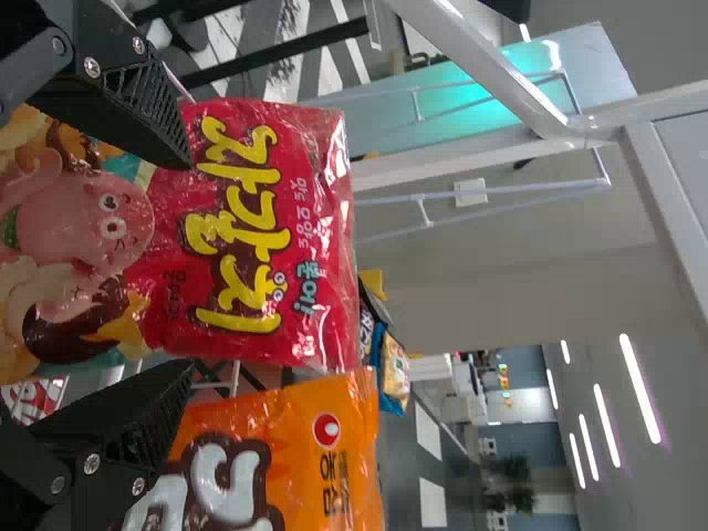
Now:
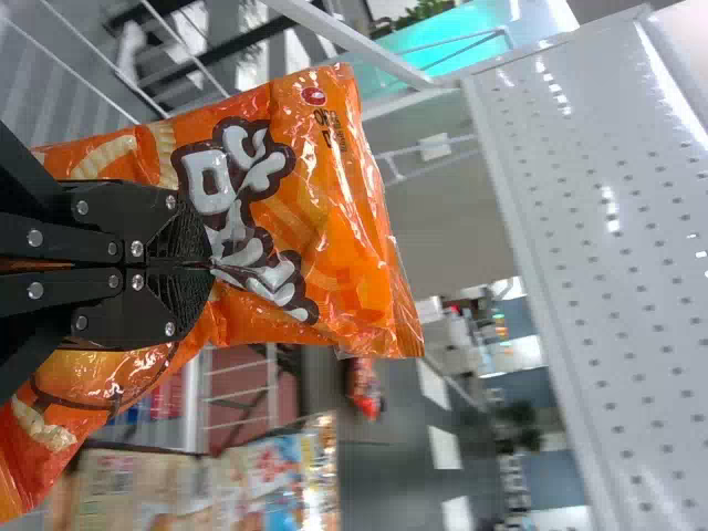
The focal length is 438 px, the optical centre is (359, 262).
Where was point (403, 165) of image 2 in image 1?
[433, 210]
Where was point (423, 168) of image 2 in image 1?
[458, 216]
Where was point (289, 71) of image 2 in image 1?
[320, 93]
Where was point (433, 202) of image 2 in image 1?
[463, 256]
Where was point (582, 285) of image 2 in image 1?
out of view
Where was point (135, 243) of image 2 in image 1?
moved
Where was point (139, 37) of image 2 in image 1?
[166, 36]
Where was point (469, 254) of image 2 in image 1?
[494, 316]
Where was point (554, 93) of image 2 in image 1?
out of view
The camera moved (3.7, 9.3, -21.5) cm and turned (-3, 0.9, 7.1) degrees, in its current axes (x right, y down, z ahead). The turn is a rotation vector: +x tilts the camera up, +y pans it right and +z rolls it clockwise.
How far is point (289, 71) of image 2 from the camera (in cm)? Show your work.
Same point in image 1: (320, 93)
Lens distortion: small
Corrected for the turn = (320, 93) rotated by (3, -0.9, -7.1) degrees = (290, 73)
Shift in y = 73 − 71 = 2 px, too small to triangulate
Depth by eye ≈ 402.5 cm
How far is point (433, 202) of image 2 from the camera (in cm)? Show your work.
Same point in image 1: (463, 256)
Lens distortion: small
Corrected for the turn = (463, 256) rotated by (3, -0.9, -7.1) degrees = (453, 221)
Shift in x = 453 − 433 = 20 px
Pixels from centre = 453 − 359 = 94 px
Depth = (focal length × move right − pixels from centre × move ahead) / shift = (438 × 3.7 − 94 × (-21.5)) / 20 = (1620.6 − (-2021)) / 20 = 3641.6 / 20 = 182.1 cm
